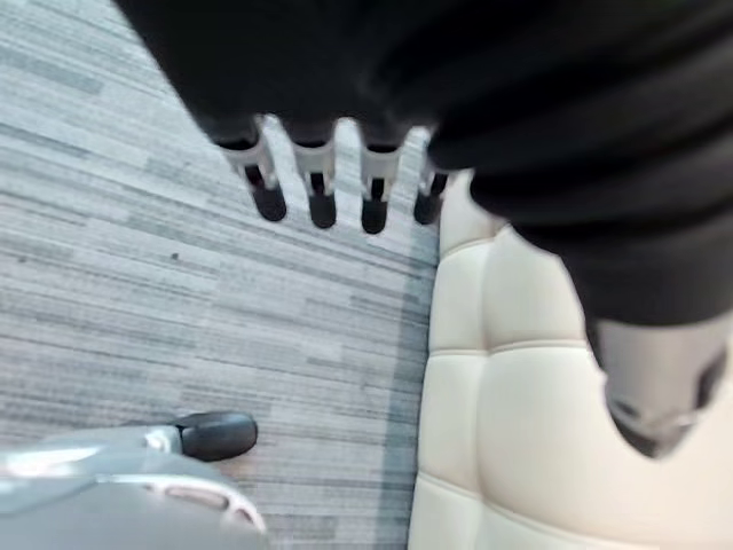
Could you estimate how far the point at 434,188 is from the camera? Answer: 17 centimetres
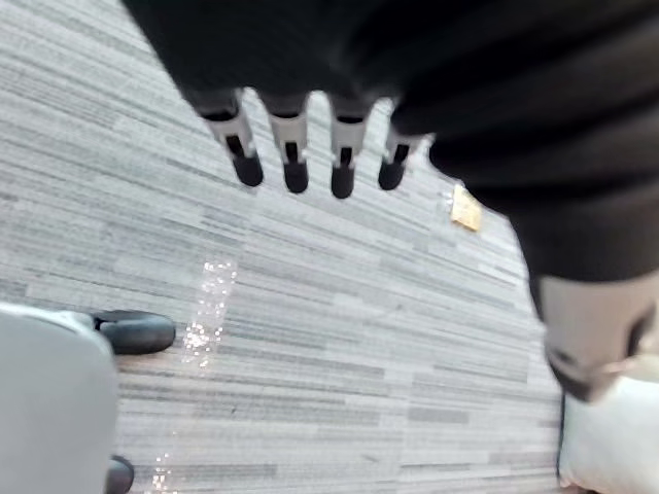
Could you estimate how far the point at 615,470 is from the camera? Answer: 75 centimetres
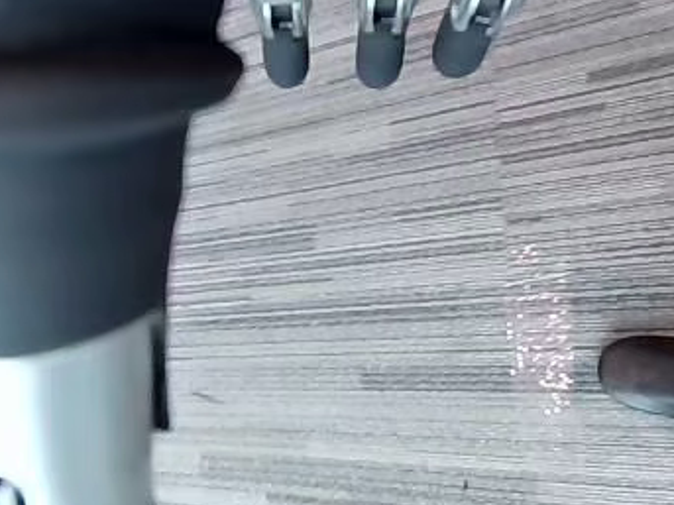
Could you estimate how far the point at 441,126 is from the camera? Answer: 58 centimetres
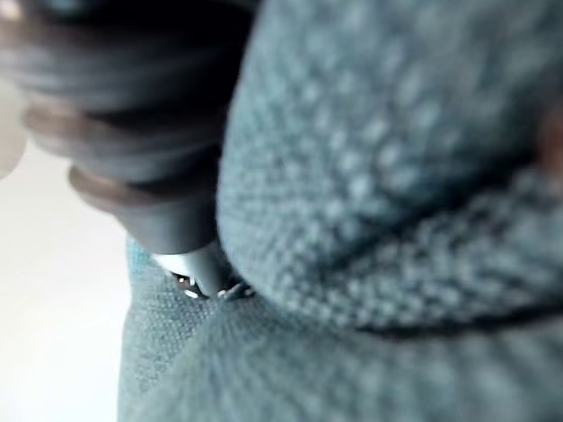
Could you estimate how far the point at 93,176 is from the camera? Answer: 7 centimetres
